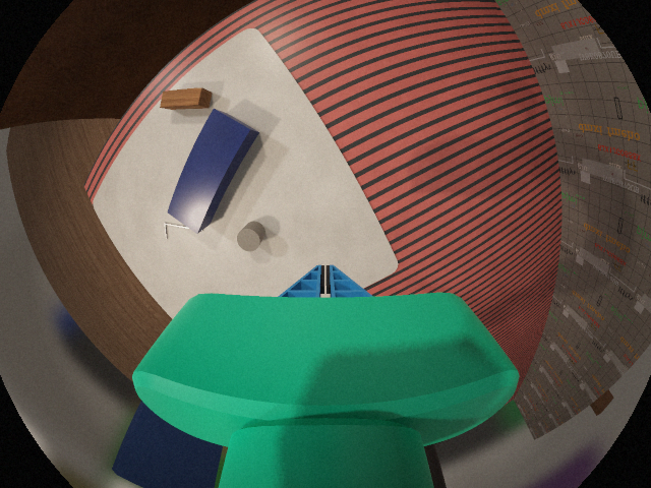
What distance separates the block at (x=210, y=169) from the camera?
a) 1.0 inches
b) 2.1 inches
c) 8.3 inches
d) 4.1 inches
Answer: c
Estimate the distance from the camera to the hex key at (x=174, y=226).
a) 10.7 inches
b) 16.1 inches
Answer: a
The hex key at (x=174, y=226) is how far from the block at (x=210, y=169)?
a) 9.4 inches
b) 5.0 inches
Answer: b
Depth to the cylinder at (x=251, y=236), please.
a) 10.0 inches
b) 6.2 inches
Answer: a
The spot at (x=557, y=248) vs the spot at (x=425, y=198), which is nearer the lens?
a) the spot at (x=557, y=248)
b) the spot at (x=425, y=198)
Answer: b
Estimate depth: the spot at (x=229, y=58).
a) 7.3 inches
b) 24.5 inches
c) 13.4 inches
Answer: a
